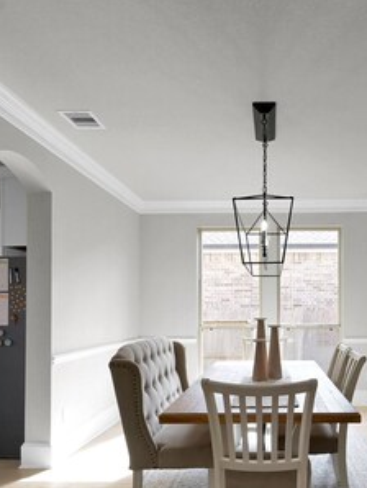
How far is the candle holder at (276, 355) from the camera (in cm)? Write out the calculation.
Edges: (275, 324), (275, 380)
Physical span ≈ 31.9 cm
Span in the image = 380 - 324 = 56 px
Focal length ≈ 540 px
Distance from the camera = focal length * physical span / span in the image = 540 * 31.9 / 56 = 307.6 cm
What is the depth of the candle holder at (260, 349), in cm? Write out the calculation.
Edges: (260, 317), (259, 381)
Physical span ≈ 36.1 cm
Span in the image = sqrt((260 - 259)^2 + (381 - 317)^2) = 64 px
Distance from the camera = focal length * physical span / span in the image = 540 * 36.1 / 64 = 304.6 cm
